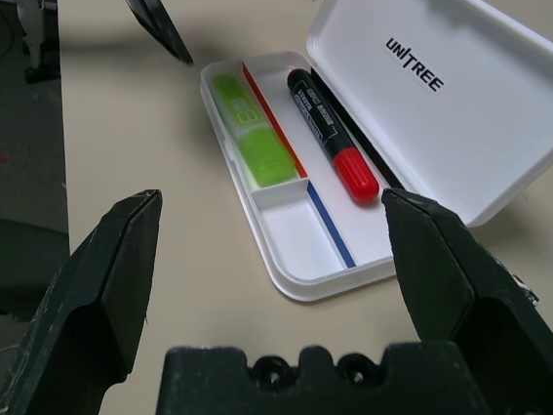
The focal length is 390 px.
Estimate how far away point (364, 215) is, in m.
0.211
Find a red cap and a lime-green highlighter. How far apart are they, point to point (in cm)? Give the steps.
Red cap: at (353, 171), depth ≈ 22.1 cm
Lime-green highlighter: at (266, 157), depth ≈ 23.4 cm
Offset in the image plane ≈ 5.0 cm
Depth offset = 23.4 − 22.1 = 1.3 cm
Distance = √(offset in the image plane² + depth offset²) = √(5.0² + 1.3²) = 5.2 cm
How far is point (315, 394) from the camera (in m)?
0.056
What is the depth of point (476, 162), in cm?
18.5
